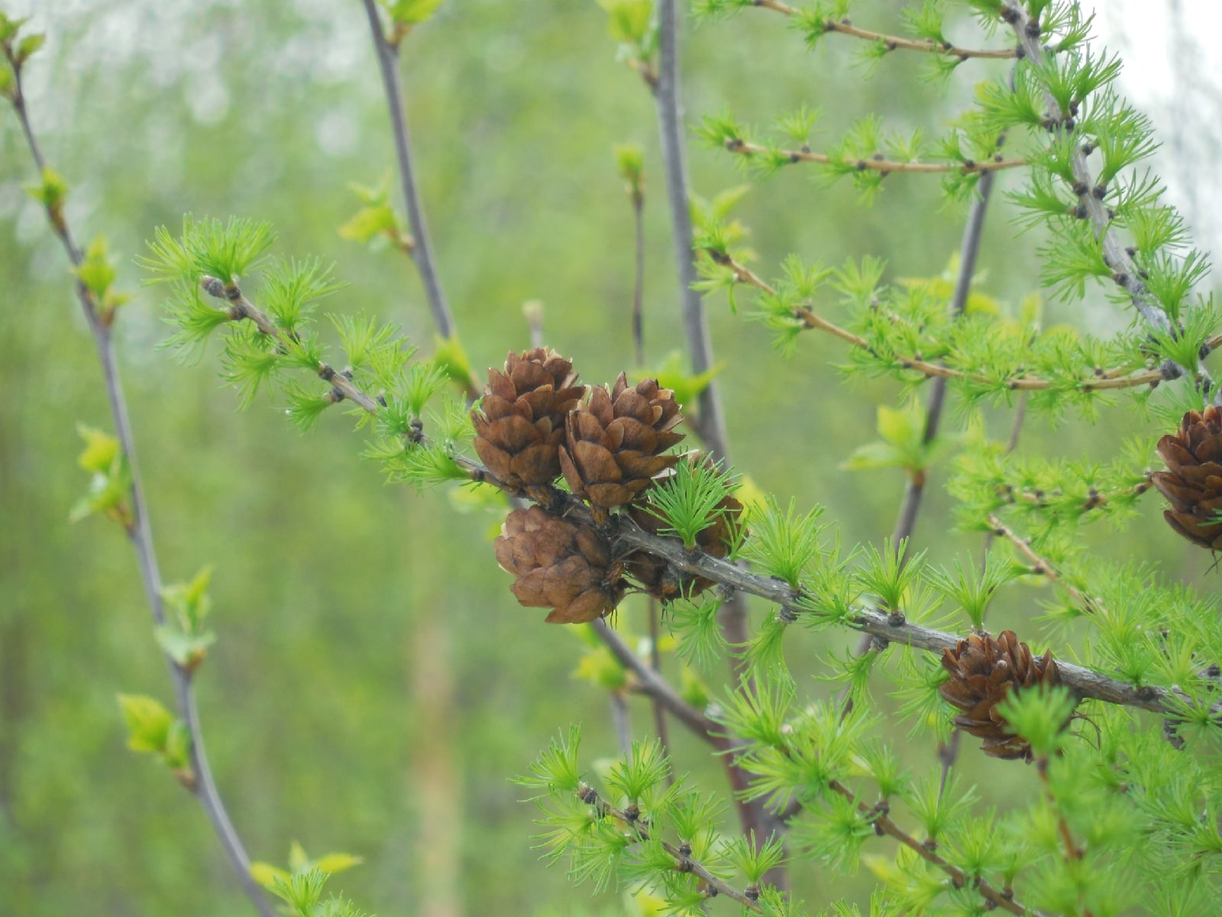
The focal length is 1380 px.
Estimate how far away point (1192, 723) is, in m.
0.25
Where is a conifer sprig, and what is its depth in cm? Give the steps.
Pixel: (953, 341)
Edge pixels: (704, 286), (1203, 378)
Size in pixels = √((1203 - 704)² + (378 - 286)²) = 507 px
Physical size ≈ 12.1 cm
Depth = focal length × physical size / size in pixels = 1380 × 12.1 / 507 = 32.9 cm
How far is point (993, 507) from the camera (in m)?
0.34
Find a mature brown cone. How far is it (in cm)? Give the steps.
Pixel: (525, 417)
Edge pixels: (507, 486), (545, 348)
Size in pixels = √((545 - 507)² + (486 - 348)²) = 143 px
Physical size ≈ 2.7 cm
Depth = focal length × physical size / size in pixels = 1380 × 2.7 / 143 = 26.1 cm
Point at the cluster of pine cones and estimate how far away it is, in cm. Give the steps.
Pixel: (594, 472)
Edge pixels: (535, 348), (619, 602)
Size in pixels = √((619 - 535)² + (602 - 348)²) = 268 px
Physical size ≈ 5.1 cm
Depth = focal length × physical size / size in pixels = 1380 × 5.1 / 268 = 26.3 cm
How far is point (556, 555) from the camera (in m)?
0.26
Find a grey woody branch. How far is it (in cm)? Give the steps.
Pixel: (777, 591)
Edge pixels: (250, 312), (1173, 708)
Size in pixels = √((1173 - 250)² + (708 - 312)²) = 1004 px
Physical size ≈ 19.0 cm
Depth = focal length × physical size / size in pixels = 1380 × 19.0 / 1004 = 26.1 cm
